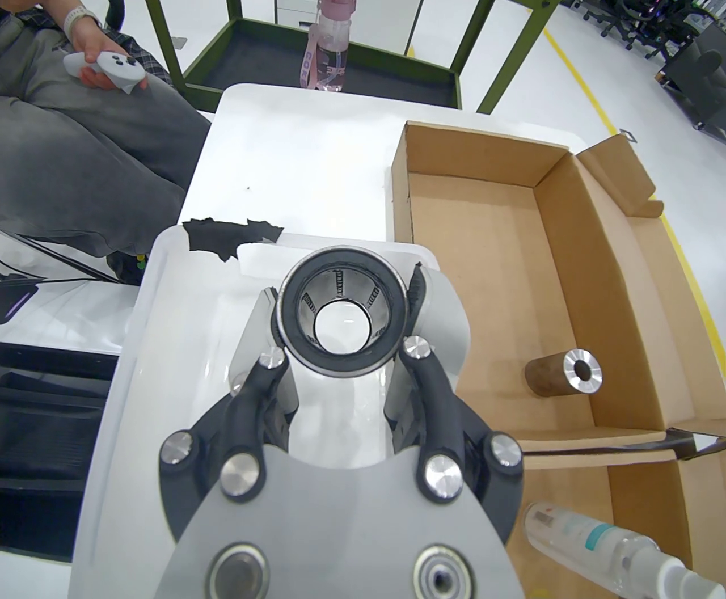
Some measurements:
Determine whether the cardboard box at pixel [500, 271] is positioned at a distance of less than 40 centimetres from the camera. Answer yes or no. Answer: yes
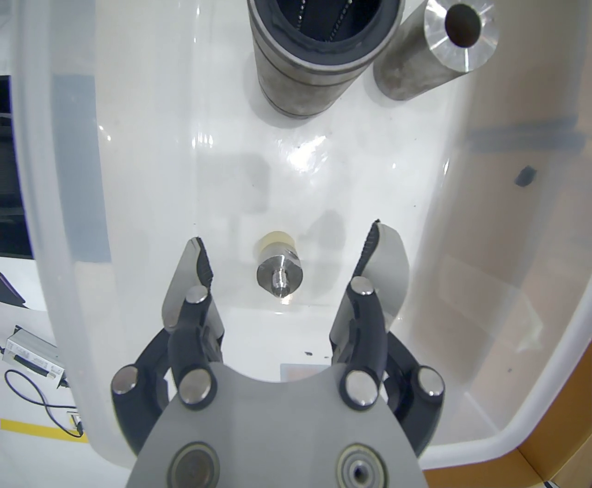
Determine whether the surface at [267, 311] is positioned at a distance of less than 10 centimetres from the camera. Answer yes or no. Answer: no
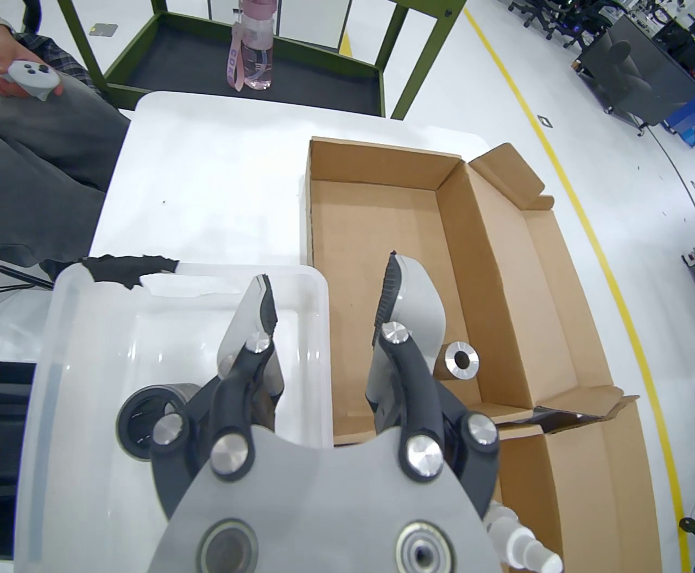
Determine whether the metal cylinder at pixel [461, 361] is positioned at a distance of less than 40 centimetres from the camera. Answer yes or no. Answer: yes
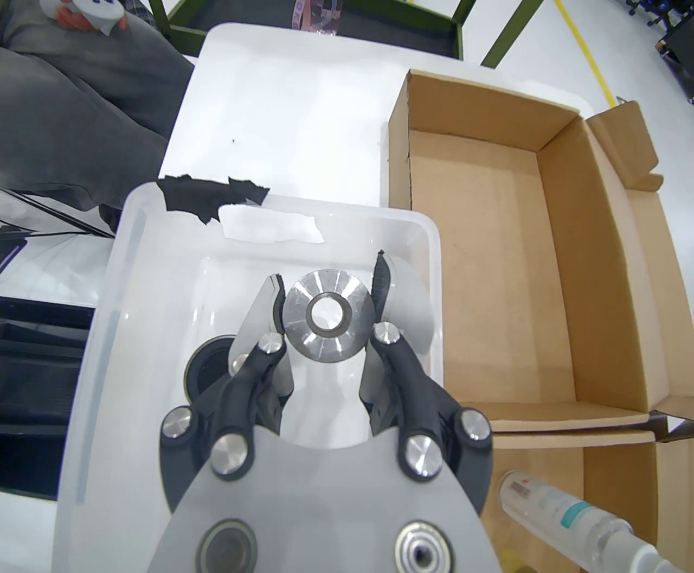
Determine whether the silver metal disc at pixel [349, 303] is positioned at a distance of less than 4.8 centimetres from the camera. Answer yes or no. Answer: no
